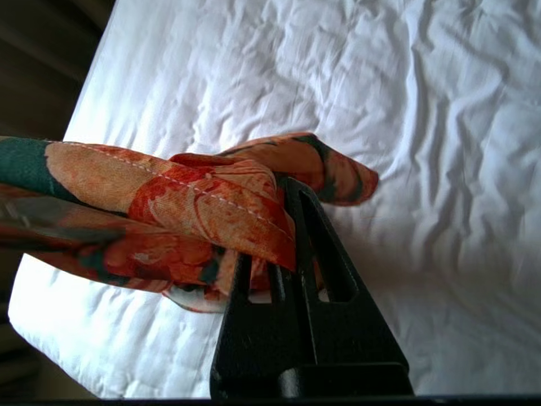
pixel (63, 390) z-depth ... 57.6 inches
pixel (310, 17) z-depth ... 26.5 inches
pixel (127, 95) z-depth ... 30.6 inches
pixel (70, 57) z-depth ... 58.2 inches
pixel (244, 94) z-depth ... 27.2 inches
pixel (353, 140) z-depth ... 24.1 inches
